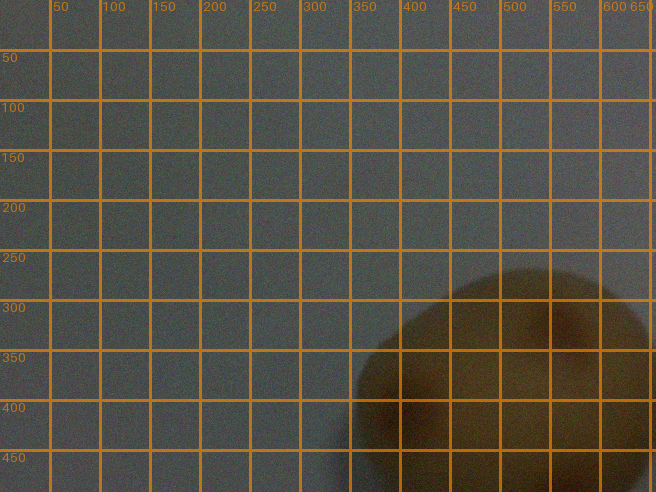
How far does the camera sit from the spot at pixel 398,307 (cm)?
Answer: It's 29.9 cm away.
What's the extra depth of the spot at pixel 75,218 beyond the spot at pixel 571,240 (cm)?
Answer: It's 5.0 cm farther away.
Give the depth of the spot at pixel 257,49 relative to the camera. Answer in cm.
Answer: Its depth is about 33.5 cm.
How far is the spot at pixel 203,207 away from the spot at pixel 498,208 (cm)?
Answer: About 8.5 cm apart.
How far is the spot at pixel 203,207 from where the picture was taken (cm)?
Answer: Its depth is about 32.5 cm.
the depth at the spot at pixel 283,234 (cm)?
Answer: Roughly 31.5 cm from the viewpoint.
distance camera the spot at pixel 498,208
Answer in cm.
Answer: Somewhere near 30.2 cm.
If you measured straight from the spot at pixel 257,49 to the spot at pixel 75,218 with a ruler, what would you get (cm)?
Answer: Roughly 7.6 cm.
